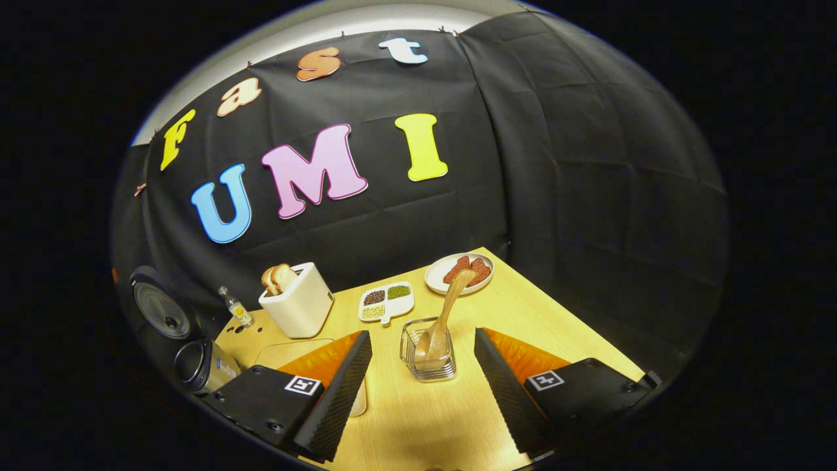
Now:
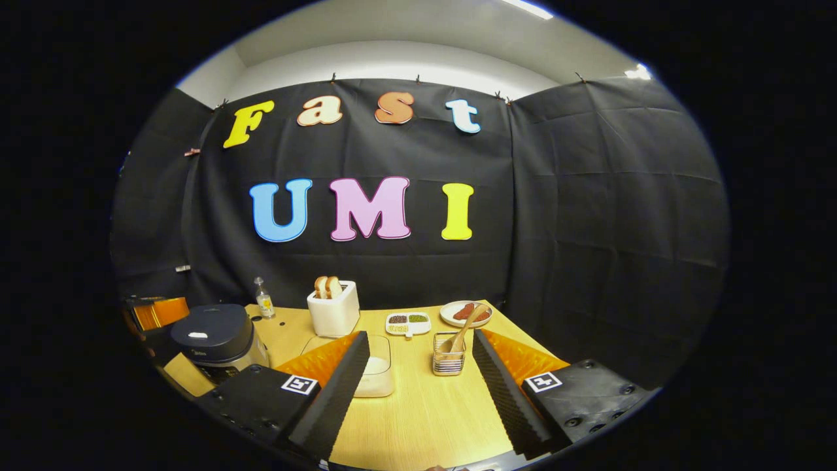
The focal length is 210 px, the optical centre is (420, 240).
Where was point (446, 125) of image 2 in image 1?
[384, 62]
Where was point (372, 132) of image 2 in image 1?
[296, 92]
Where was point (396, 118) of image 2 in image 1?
[322, 72]
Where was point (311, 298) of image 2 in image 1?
[263, 298]
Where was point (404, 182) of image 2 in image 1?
[344, 128]
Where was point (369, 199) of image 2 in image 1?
[307, 160]
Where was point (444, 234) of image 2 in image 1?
[412, 175]
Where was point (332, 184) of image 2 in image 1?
[264, 159]
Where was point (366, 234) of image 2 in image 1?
[316, 200]
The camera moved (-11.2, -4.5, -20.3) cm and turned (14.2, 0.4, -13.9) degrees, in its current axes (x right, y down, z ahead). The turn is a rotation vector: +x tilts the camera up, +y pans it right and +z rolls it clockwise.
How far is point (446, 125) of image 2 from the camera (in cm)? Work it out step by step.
Same point in image 1: (384, 62)
Lens distortion: too large to triangulate
Depth ≈ 99.2 cm
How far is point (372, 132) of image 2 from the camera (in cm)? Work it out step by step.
Same point in image 1: (296, 92)
Lens distortion: too large to triangulate
Depth ≈ 87.2 cm
